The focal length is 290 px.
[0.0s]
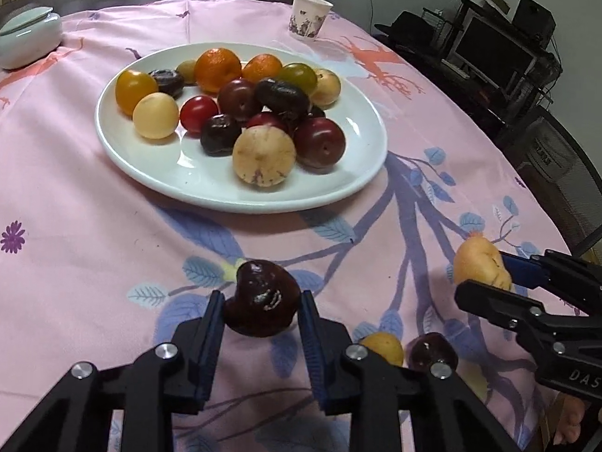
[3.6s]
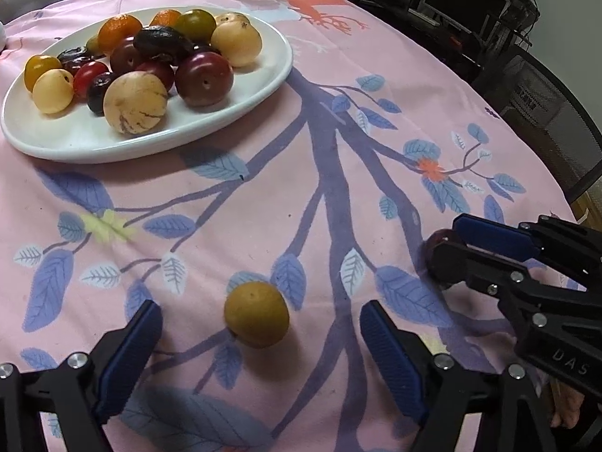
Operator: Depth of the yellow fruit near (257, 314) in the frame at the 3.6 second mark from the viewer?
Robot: approximately 10.7 centimeters
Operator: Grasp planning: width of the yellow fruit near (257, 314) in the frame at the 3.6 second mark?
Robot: approximately 2.6 centimeters
